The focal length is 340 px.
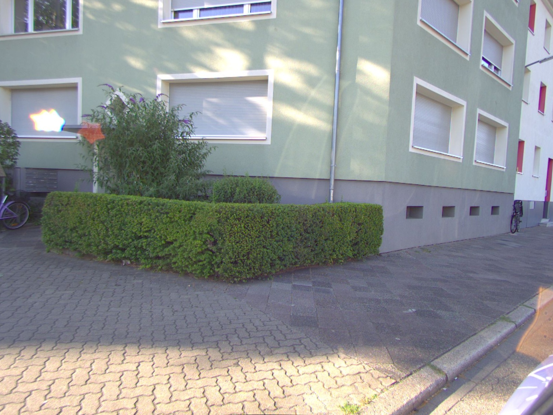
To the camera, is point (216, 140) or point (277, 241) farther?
point (216, 140)

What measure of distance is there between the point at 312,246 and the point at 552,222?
18371 millimetres

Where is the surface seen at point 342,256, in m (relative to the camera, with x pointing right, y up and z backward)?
(1.27, -0.91, -6.68)

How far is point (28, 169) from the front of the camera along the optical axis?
818cm

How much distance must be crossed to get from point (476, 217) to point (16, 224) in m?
13.2

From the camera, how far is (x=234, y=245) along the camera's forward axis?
188 inches

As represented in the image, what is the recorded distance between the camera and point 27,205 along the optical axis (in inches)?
309

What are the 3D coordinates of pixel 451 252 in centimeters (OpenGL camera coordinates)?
(426, -106, -851)

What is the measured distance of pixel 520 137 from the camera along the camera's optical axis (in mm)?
15525

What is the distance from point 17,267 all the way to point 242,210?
3.37 m

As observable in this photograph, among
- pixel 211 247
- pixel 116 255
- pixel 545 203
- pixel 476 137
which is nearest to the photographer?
pixel 211 247

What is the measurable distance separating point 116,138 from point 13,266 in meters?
2.54

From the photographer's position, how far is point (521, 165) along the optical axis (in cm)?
1568

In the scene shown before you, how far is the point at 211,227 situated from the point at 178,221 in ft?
1.65

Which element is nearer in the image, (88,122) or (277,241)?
(277,241)

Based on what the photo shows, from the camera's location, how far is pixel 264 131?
861 centimetres

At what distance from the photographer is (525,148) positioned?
15603 mm

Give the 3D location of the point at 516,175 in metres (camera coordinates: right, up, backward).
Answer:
(9.46, 1.22, -13.83)

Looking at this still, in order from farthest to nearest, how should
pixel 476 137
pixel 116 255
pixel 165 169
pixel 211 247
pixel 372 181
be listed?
pixel 476 137
pixel 372 181
pixel 165 169
pixel 116 255
pixel 211 247

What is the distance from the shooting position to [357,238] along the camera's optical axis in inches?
268

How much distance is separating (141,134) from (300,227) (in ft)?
10.4

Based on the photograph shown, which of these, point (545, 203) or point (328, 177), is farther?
point (545, 203)

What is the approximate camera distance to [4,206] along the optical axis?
7541mm
